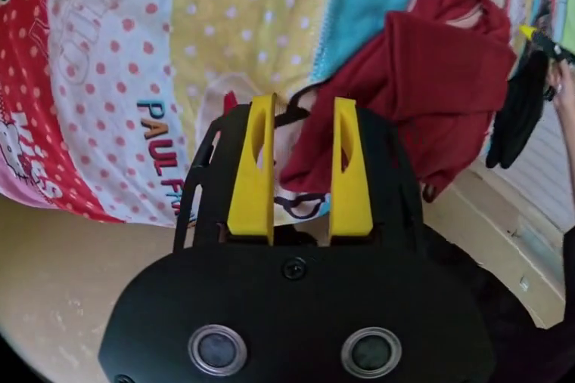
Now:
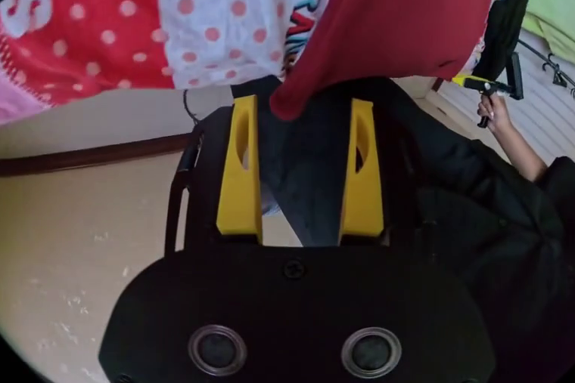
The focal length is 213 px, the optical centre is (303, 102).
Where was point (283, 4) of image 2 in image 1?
[163, 206]
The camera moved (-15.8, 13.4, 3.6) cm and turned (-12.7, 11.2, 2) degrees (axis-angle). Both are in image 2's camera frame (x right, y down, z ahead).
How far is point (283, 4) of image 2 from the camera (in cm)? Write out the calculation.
Match in image 1: (163, 206)
Lens distortion: too large to triangulate
Estimated depth ≈ 12.5 cm
